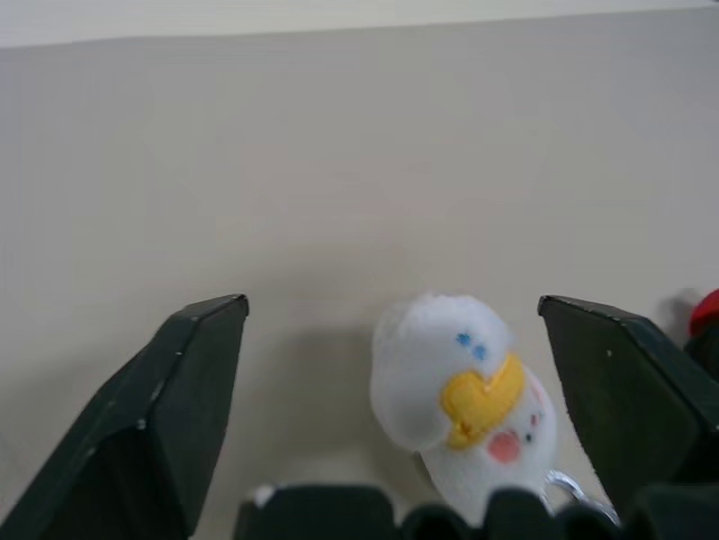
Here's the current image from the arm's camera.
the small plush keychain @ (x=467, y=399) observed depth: 126 mm
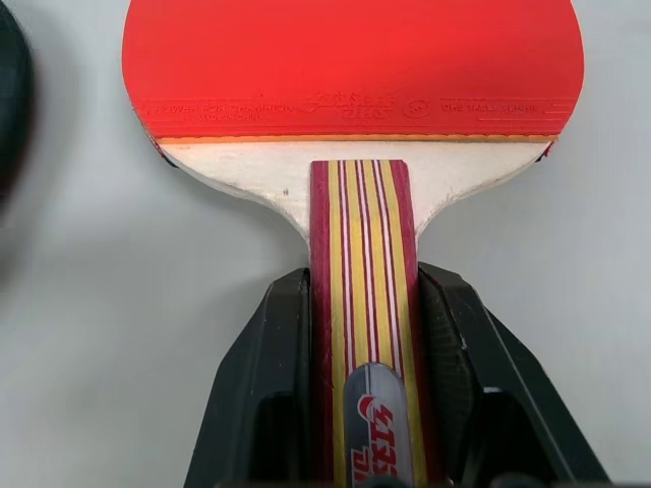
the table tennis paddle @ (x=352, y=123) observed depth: 108 mm
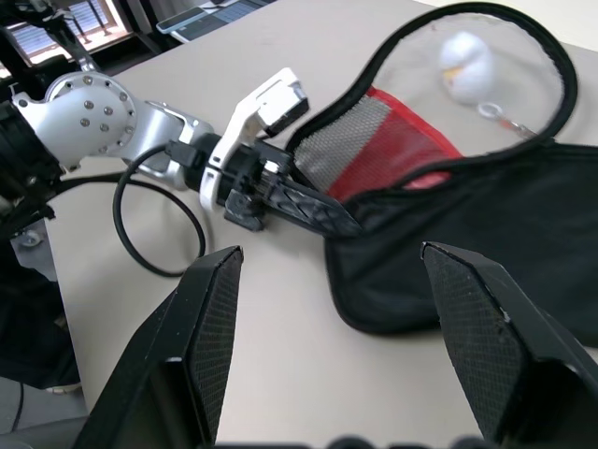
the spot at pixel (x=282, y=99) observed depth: 271 mm
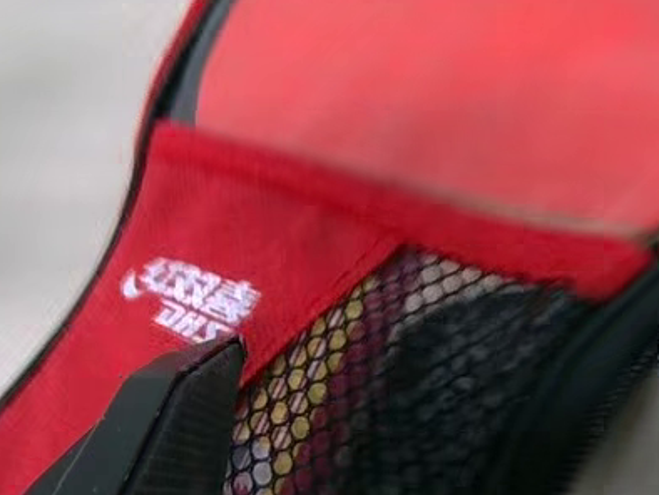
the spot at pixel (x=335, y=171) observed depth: 142 mm
